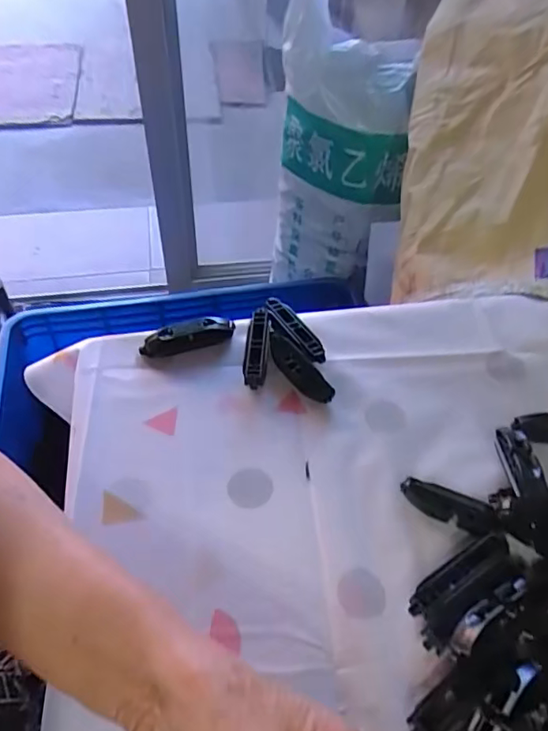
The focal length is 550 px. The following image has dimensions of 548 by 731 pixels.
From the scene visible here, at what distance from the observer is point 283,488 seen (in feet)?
1.31

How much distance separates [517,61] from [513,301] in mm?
347

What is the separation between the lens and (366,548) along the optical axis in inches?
14.32

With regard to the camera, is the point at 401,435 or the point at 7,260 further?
the point at 7,260

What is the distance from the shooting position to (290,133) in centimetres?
89.3

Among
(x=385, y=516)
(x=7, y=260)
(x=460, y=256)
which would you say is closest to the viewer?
(x=385, y=516)

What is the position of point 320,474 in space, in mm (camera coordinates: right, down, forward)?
(34, 80, 402)

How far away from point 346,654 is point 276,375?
8.25 inches

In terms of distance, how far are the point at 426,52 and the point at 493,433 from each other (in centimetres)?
56.9

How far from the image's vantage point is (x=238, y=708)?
22.5cm

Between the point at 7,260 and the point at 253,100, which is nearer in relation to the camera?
the point at 7,260

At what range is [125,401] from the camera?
437 mm

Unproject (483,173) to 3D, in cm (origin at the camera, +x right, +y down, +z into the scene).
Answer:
(24.6, -22.6, 64.2)

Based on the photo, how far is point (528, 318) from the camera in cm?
50.5

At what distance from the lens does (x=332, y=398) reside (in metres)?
0.44

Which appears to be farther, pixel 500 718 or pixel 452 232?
pixel 452 232

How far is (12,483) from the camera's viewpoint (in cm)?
30.7

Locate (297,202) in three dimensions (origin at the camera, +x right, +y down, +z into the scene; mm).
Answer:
(41, -286, 959)

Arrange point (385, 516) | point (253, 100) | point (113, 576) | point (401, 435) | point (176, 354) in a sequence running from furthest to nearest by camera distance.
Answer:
point (253, 100)
point (176, 354)
point (401, 435)
point (385, 516)
point (113, 576)

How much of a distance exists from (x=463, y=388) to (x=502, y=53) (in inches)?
19.45

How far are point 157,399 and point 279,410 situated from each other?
0.10 meters

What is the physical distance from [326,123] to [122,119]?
1.30 meters

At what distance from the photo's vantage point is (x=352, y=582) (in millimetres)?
349
